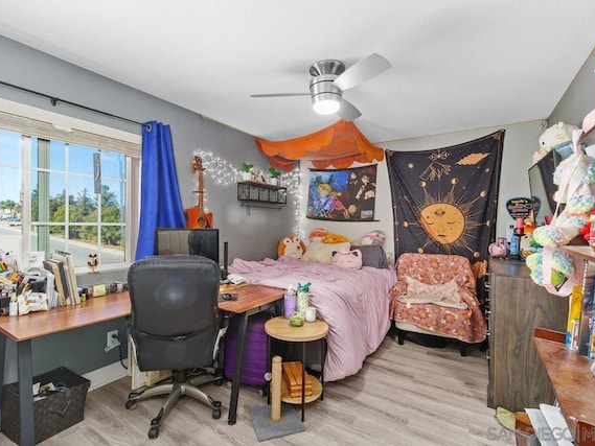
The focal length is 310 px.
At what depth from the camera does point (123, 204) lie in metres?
2.68

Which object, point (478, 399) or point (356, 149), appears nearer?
point (478, 399)

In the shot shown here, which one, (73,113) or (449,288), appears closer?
(73,113)

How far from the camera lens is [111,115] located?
2.41 meters

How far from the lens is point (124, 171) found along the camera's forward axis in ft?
8.76

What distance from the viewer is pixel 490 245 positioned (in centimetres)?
313

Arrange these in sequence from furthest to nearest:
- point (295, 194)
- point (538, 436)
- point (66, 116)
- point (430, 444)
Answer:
point (295, 194)
point (66, 116)
point (430, 444)
point (538, 436)

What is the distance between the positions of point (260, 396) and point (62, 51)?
2688 millimetres

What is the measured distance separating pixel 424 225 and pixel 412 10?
8.63 feet

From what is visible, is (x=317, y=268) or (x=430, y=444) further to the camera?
(x=317, y=268)

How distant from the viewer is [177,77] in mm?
2328

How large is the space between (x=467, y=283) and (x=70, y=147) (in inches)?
151

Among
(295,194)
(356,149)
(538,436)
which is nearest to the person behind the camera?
(538,436)

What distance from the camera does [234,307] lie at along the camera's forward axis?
1977 millimetres

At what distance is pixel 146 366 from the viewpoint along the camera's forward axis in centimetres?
177

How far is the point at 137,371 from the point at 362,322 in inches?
70.3

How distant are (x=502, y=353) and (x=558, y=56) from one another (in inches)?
75.9

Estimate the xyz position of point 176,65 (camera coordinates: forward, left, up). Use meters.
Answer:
(2.14, 0.84, 1.09)

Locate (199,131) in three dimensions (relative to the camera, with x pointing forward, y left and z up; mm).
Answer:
(3182, 1011, 943)

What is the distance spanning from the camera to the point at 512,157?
3.44 metres

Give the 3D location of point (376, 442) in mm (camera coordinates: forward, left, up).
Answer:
(1804, -450, -1250)

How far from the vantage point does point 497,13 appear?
5.33 feet

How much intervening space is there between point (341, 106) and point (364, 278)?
1.64 m
